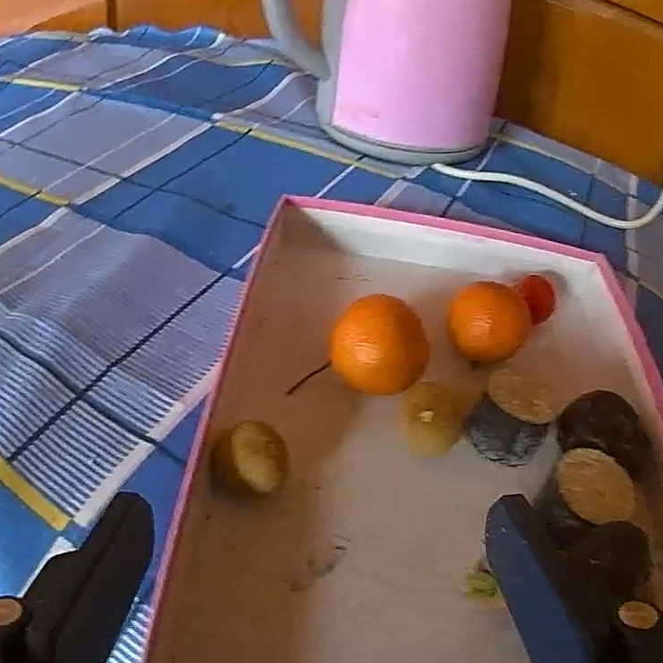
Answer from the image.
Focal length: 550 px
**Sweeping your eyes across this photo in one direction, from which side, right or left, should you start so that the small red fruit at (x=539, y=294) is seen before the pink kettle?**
right

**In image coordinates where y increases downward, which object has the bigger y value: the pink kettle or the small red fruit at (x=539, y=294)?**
the small red fruit

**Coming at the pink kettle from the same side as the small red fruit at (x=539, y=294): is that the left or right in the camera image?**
right

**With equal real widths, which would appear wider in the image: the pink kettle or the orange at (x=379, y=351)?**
the orange

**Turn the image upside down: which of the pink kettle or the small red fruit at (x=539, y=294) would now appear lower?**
the pink kettle

